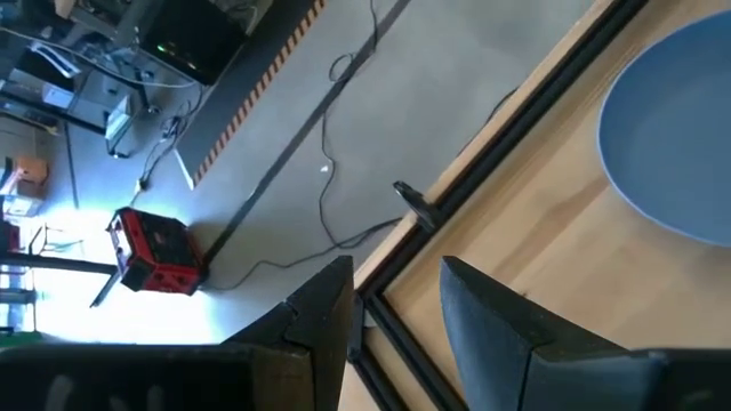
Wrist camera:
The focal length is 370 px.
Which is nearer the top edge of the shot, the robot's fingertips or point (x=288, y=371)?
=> The robot's fingertips are nearer the top of the shot than point (x=288, y=371).
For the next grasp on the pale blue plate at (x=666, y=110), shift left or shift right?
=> The answer is right.
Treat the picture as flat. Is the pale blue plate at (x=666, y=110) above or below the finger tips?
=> The pale blue plate at (x=666, y=110) appears above the finger tips in the picture.
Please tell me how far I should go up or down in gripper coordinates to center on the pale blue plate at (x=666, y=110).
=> The gripper should go 0.027m up.
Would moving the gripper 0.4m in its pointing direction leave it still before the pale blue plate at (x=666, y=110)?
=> nope
